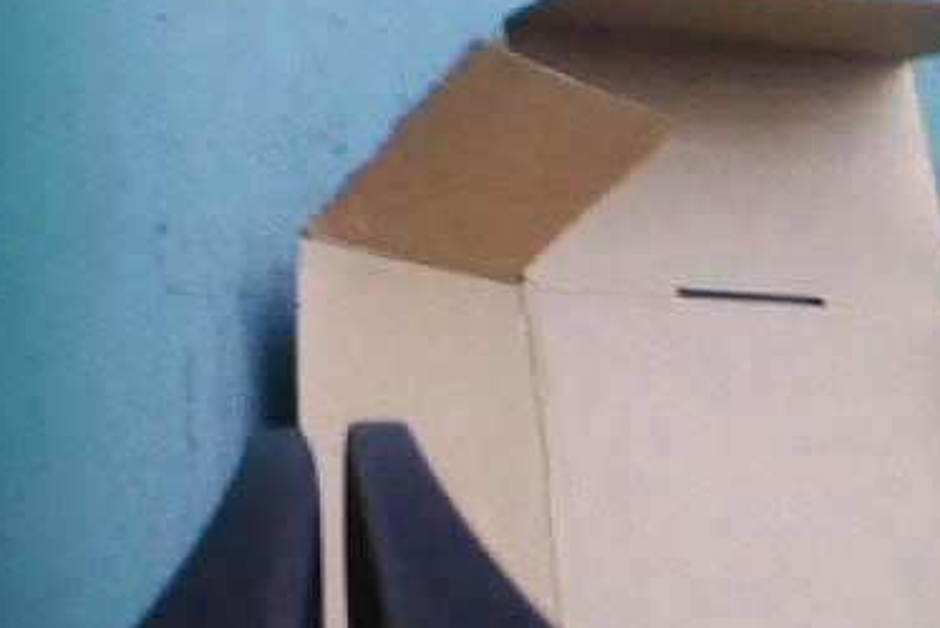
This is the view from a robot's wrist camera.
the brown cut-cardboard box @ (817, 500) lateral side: Right
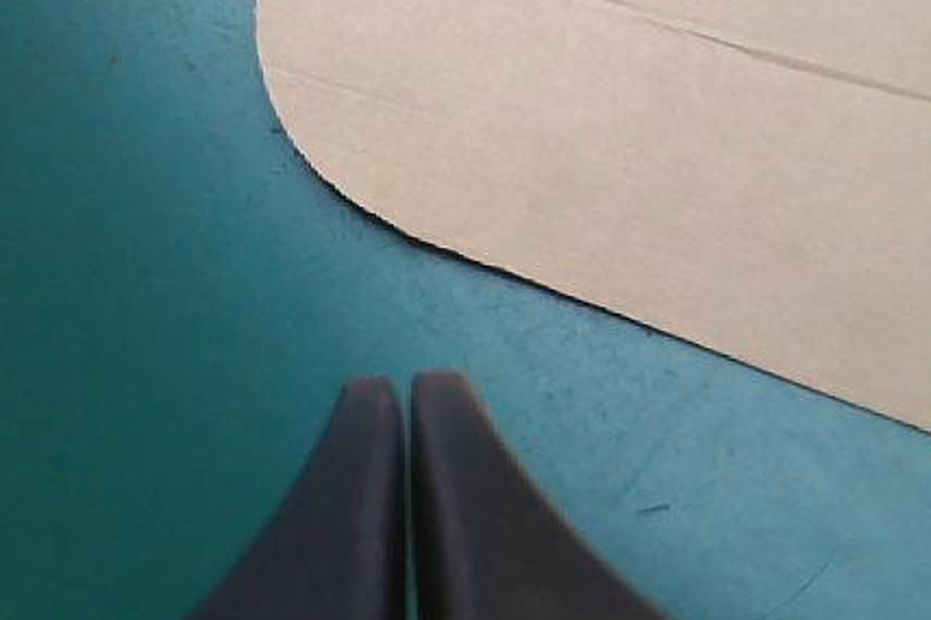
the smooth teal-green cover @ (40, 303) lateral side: Left
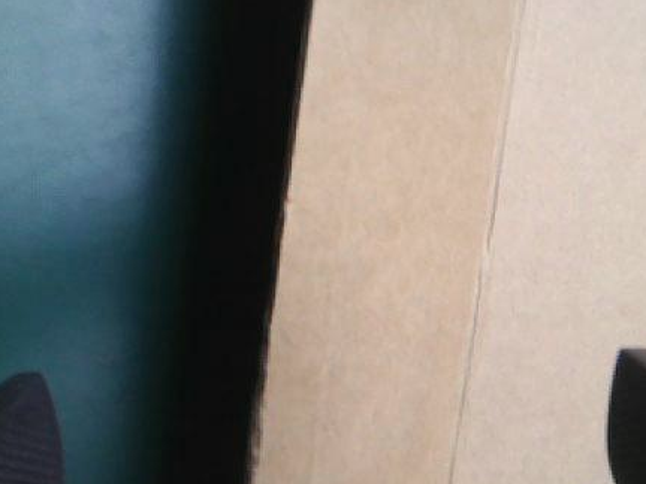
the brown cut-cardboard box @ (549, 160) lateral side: Right
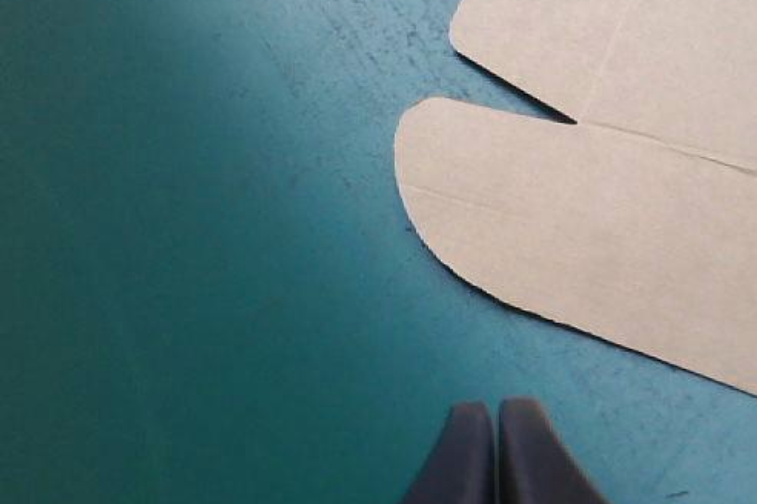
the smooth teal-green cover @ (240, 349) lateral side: Left
